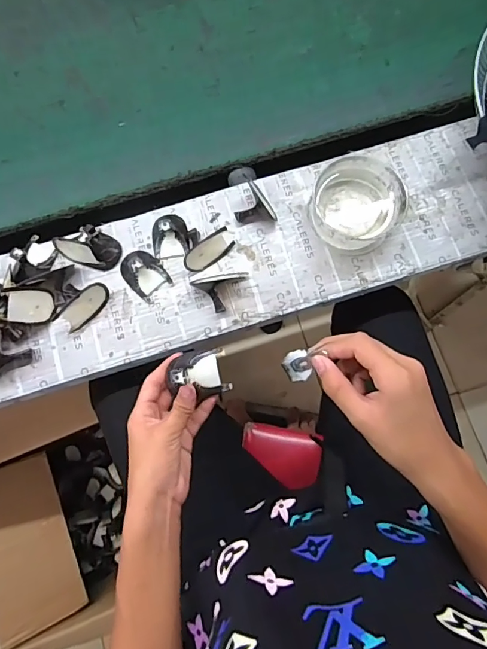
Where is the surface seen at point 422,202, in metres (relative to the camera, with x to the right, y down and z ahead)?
(0.251, -0.177, 0.583)

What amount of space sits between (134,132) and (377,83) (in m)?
0.39

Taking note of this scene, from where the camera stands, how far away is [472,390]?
53.65 inches

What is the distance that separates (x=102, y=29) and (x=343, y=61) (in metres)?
0.40

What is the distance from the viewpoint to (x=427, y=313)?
1369 mm

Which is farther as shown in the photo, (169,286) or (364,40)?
(364,40)

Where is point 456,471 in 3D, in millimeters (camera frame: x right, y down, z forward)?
(170, 112, 361)

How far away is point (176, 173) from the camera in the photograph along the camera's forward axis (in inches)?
24.07

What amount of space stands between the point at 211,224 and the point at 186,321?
0.14m

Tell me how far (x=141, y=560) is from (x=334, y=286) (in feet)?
1.23

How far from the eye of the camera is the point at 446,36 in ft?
2.07

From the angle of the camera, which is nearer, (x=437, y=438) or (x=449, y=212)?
(x=437, y=438)

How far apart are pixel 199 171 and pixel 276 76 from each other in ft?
0.66

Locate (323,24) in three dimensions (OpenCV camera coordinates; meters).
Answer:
(0.133, -0.501, 0.642)

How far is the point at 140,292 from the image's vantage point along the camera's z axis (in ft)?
1.86

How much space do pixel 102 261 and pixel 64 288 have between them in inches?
2.30

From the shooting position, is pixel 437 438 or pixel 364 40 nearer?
pixel 437 438

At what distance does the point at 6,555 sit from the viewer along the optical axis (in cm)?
100.4

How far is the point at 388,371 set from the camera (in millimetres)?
346

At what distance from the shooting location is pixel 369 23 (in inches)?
25.35

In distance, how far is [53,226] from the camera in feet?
1.96

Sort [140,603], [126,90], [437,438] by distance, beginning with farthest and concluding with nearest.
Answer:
1. [126,90]
2. [140,603]
3. [437,438]

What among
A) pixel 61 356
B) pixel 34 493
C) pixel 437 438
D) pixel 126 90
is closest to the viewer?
pixel 437 438
